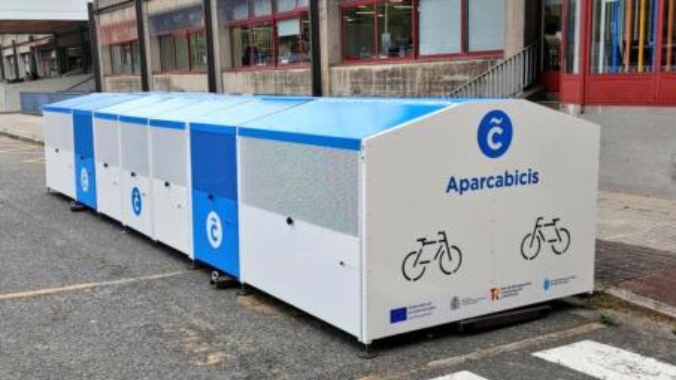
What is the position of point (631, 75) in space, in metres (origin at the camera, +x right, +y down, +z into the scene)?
(4.38, -1.72, 10.69)

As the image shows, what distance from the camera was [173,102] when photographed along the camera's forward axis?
920 cm

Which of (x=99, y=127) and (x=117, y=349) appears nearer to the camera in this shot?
(x=117, y=349)

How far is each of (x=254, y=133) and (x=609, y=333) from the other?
3.29 meters

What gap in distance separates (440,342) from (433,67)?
1140 cm

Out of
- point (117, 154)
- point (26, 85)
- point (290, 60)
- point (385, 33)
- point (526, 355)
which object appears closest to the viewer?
point (526, 355)

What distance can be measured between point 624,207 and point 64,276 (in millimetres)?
7265

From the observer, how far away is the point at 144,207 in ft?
28.3

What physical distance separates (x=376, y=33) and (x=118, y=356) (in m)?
14.5

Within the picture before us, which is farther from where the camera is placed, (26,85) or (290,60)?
(26,85)

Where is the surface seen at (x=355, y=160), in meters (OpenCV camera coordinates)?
(0.12, -0.21, 4.95)

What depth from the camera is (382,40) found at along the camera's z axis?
18165mm

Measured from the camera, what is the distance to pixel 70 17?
39.7 m

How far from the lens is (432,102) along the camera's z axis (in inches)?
218

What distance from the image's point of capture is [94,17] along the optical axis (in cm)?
3693

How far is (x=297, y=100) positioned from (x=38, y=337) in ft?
10.5

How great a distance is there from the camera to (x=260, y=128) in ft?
20.2

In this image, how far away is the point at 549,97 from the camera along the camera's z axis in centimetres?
1336

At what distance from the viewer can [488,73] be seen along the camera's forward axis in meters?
13.5

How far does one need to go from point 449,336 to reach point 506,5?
9.84m

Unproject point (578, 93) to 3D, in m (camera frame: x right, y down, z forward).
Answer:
(3.85, -1.56, 11.49)

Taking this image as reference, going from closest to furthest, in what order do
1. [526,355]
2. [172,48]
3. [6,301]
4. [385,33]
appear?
[526,355], [6,301], [385,33], [172,48]

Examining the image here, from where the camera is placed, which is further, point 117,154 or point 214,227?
point 117,154
